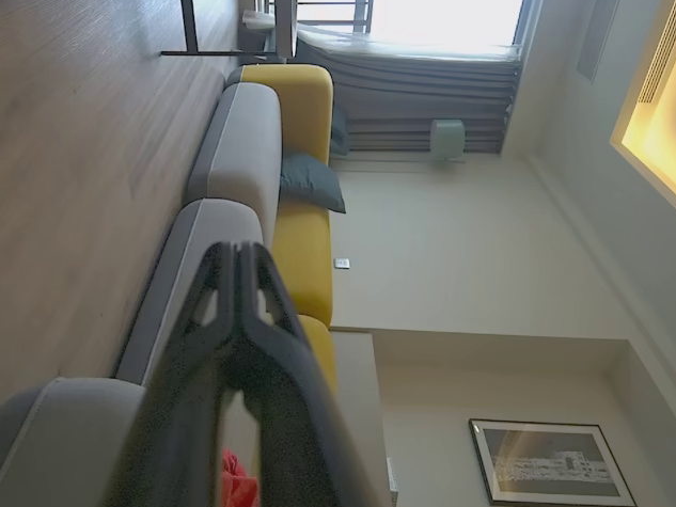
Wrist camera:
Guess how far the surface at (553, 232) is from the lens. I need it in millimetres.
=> The depth is 3636 millimetres.
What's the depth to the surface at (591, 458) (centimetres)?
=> Close to 281.1 centimetres.
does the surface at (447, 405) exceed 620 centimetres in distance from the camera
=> Nope
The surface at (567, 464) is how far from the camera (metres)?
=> It's roughly 2.769 metres from the lens.
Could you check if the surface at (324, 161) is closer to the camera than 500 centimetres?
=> Yep
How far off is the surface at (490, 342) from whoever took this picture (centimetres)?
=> Approximately 291.3 centimetres.
